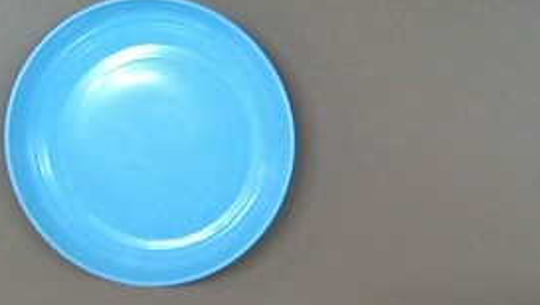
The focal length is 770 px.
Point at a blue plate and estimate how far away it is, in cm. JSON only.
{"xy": [151, 137], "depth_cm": 54.2}
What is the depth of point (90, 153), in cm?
54.3
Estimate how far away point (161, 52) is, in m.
0.53
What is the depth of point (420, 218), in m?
0.55
